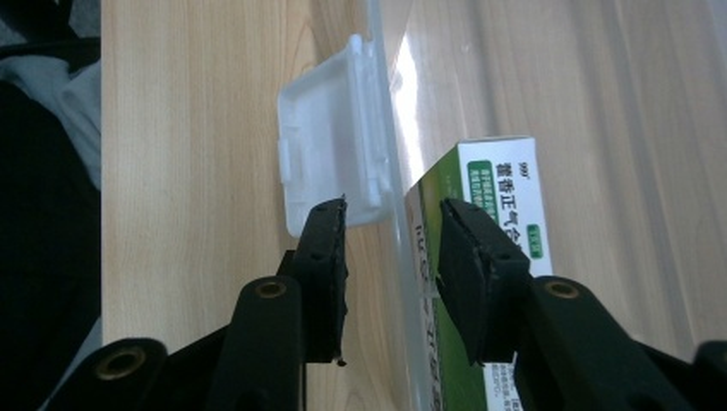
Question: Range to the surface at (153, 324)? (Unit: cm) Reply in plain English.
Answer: In camera coordinates, the surface at (153, 324) has a depth of 20.5 centimetres.

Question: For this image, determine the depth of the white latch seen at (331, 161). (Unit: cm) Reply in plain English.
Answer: From the lens, the white latch seen at (331, 161) is about 15.6 centimetres away.

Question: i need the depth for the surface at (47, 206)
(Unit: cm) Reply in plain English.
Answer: From where the picture was taken, the surface at (47, 206) is about 26.8 centimetres away.

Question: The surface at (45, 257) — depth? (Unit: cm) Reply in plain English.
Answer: By my estimate, the surface at (45, 257) is 26.0 centimetres from the camera.

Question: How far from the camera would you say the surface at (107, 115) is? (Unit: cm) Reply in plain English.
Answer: The estimated depth of the surface at (107, 115) from the camera is 22.2 centimetres.

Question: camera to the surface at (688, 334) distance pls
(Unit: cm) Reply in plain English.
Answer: The surface at (688, 334) appears at a camera distance of 21.9 centimetres.

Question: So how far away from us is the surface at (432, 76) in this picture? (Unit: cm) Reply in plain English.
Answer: The surface at (432, 76) is at a depth of 23.6 centimetres.

